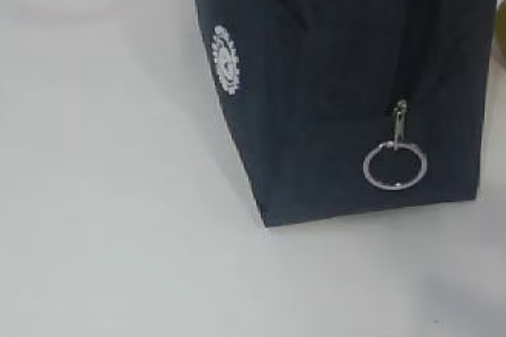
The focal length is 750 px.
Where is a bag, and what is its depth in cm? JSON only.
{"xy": [345, 19], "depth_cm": 28.6}
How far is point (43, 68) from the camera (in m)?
0.438
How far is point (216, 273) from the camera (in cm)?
35.7
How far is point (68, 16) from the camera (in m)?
0.468
